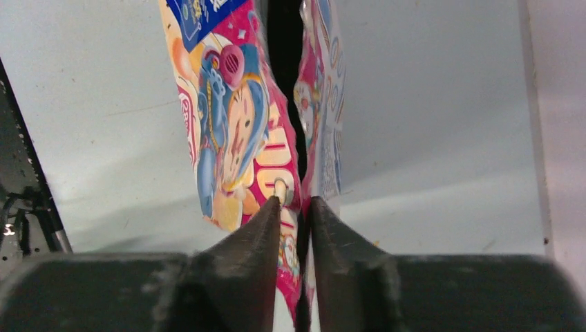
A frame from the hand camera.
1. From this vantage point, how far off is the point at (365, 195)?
44.5 centimetres
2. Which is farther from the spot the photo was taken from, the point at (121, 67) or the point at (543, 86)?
the point at (543, 86)
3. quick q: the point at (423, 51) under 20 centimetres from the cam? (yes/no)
no
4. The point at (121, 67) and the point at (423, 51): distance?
41.5 centimetres
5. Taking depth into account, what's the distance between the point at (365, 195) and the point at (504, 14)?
34.0 centimetres
